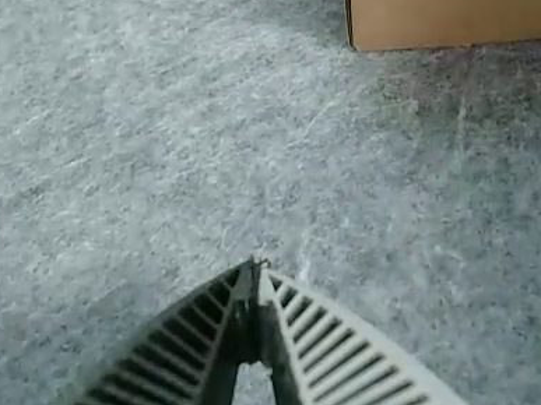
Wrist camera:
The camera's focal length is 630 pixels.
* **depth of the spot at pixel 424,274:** 17.7 cm.
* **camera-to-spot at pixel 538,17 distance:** 19.8 cm.
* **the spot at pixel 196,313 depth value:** 11.4 cm.
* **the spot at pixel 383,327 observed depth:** 17.3 cm.
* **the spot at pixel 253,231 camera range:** 19.1 cm.
